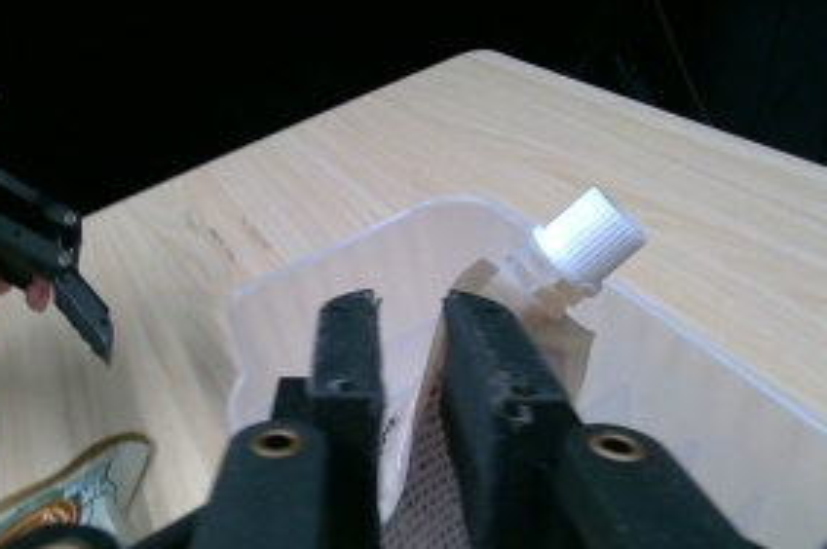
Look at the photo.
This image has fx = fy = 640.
I'm about to grab the white screw cap at (591, 240). How wide is it (centimeters)?
Answer: 1.7 cm
Along the viewing direction, how far away is the white screw cap at (591, 240)?
A: 26.9 cm
B: 19.1 cm
C: 13.5 cm
D: 9.5 cm
Answer: C
